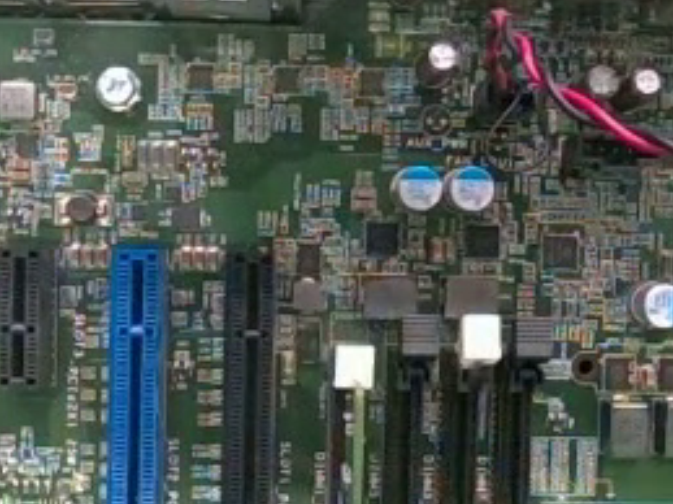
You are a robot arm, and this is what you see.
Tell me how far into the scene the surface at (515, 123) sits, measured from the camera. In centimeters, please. 19.4 cm
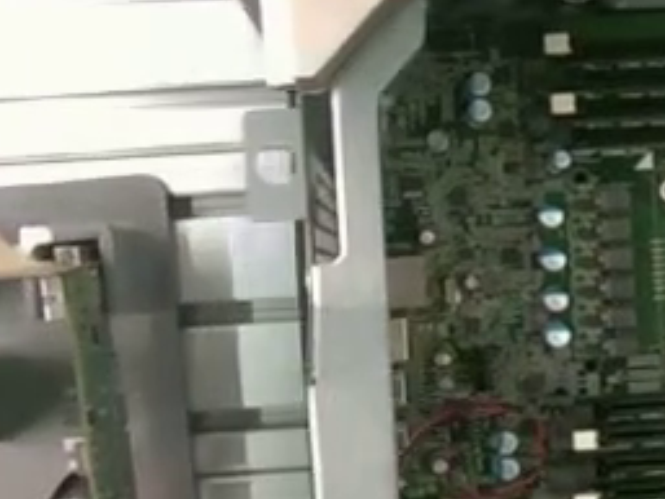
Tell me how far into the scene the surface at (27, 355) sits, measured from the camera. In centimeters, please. 37.7 cm
